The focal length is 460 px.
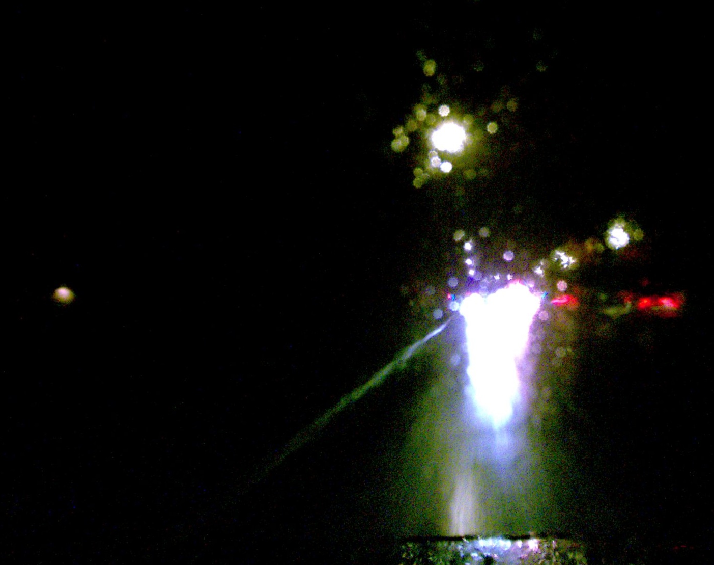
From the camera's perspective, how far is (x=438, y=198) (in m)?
22.1

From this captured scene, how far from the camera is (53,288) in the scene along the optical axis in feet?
126

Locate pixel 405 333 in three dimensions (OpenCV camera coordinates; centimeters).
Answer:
(230, 234, 2130)

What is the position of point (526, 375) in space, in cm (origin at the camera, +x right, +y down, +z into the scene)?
(353, 194, 915)

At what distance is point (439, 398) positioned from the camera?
25.0ft

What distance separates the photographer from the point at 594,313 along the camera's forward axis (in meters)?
28.3

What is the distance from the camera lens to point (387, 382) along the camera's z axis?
9.71m

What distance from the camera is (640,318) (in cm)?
2072

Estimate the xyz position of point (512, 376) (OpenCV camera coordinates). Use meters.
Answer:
(3.20, 1.94, 9.09)

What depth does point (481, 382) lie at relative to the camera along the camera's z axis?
28.6 ft

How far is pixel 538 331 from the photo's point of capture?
1944cm

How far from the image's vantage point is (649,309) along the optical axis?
98.3 feet
